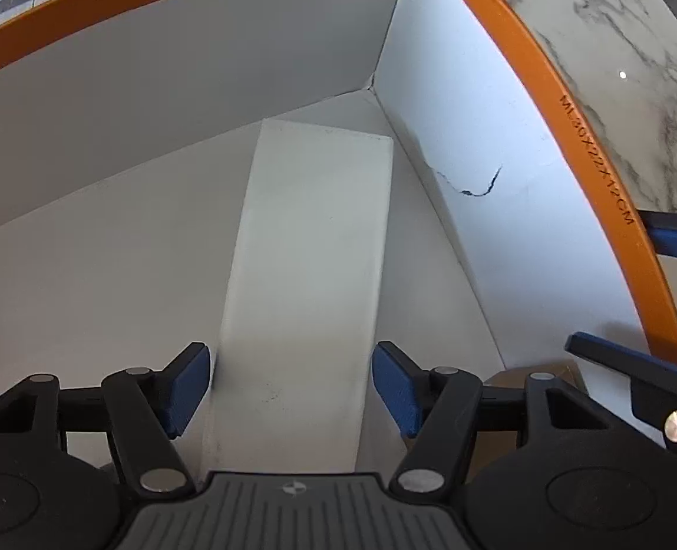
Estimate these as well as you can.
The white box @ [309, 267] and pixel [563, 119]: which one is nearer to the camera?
pixel [563, 119]
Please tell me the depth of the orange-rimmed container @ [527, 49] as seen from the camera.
about 10.9 cm
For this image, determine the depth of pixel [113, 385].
about 8.6 cm
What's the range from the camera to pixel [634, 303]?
about 11.0 cm
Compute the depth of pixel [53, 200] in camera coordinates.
about 17.9 cm
